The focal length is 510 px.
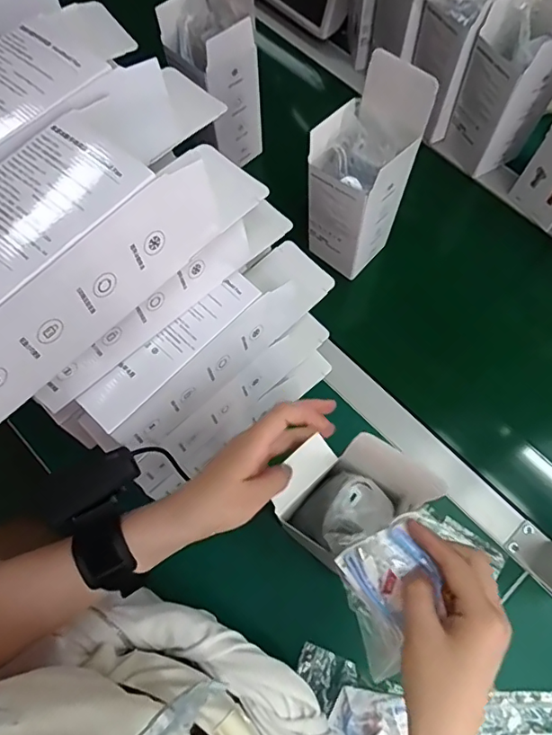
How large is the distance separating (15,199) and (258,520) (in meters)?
0.417

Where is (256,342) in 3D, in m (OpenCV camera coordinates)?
(-0.017, -0.022, 0.456)

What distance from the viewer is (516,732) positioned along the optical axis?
48.0cm

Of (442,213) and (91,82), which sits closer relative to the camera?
(91,82)

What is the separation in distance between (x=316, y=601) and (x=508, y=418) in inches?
19.96

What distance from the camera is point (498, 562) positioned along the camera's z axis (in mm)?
527

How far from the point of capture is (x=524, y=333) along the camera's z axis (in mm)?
754

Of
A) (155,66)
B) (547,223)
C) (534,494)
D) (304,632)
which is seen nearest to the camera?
(155,66)

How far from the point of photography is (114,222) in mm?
274

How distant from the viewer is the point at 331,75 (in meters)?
0.834

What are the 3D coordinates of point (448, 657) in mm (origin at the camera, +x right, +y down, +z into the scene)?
(98, 165, 292)

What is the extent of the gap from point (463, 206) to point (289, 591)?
56.7 cm

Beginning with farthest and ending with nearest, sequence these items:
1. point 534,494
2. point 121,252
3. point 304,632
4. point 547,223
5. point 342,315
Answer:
point 534,494 → point 342,315 → point 547,223 → point 304,632 → point 121,252

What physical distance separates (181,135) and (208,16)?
286mm

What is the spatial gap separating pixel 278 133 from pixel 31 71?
0.654 metres

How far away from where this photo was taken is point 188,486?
0.368m

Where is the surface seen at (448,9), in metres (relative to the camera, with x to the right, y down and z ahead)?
(0.193, -0.402, 0.577)

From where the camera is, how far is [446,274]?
77.7 centimetres

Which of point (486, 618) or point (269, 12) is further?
point (269, 12)

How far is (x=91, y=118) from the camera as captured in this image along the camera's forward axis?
309 millimetres

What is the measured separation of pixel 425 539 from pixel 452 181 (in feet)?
1.830

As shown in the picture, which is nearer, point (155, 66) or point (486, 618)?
point (486, 618)

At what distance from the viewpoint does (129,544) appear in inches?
13.90
